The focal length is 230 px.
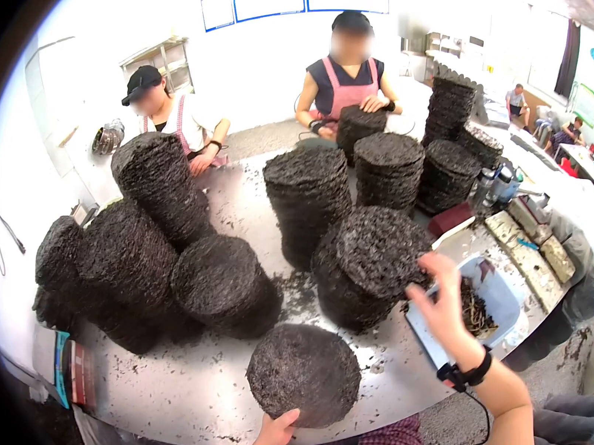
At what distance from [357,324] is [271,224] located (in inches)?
17.35

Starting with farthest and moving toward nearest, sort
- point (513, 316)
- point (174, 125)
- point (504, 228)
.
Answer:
1. point (174, 125)
2. point (504, 228)
3. point (513, 316)

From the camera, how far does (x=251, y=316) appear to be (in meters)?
0.452

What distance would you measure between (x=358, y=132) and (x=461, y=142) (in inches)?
16.25

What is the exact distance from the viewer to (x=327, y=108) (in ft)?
3.461

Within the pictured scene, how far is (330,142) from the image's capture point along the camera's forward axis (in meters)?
0.949

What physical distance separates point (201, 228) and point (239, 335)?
32.1cm

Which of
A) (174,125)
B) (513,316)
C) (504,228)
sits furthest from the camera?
(174,125)

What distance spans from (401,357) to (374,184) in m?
0.464

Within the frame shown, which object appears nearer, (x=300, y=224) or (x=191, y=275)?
(x=191, y=275)

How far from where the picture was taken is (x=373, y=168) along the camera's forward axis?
22.13 inches

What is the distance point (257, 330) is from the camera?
1.657 ft

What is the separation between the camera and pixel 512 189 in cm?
63.7

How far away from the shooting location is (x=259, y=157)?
113.6cm

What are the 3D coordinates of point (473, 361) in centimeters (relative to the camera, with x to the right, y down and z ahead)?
(25.6, 21.2, 21.6)

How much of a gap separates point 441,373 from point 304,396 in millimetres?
236

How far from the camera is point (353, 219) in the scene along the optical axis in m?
0.426

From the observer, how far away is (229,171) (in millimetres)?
1059

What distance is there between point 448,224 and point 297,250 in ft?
1.666

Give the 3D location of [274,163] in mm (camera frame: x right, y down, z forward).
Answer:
(-59, -147, 558)

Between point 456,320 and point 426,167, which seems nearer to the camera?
point 456,320

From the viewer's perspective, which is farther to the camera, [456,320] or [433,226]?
[433,226]

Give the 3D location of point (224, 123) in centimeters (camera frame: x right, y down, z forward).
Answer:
(-37.6, -49.5, 103.4)
